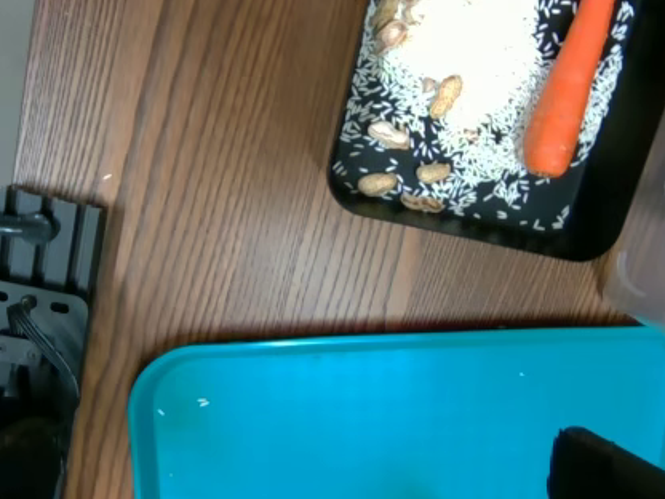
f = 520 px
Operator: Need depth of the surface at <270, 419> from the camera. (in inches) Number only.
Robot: 14.2
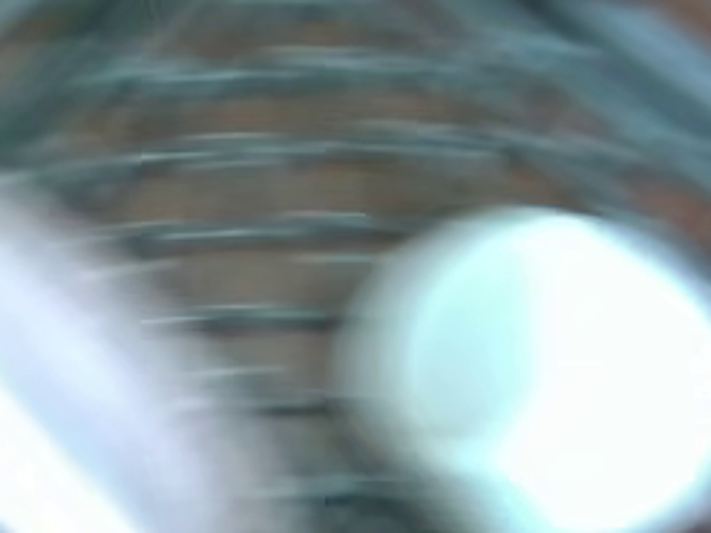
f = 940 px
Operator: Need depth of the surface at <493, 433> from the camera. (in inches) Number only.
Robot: 12.6
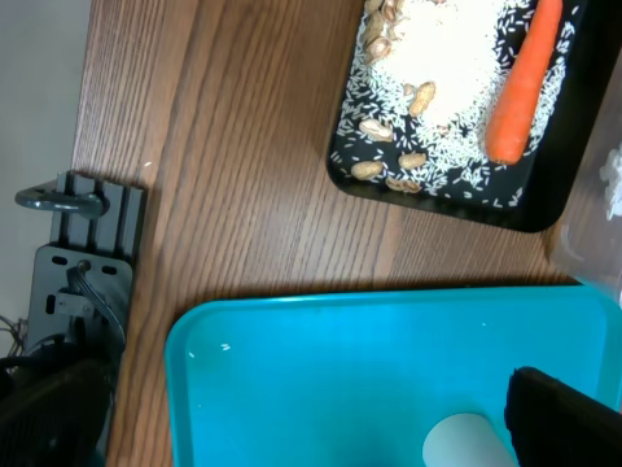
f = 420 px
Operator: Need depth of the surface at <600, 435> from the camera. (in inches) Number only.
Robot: 2.6
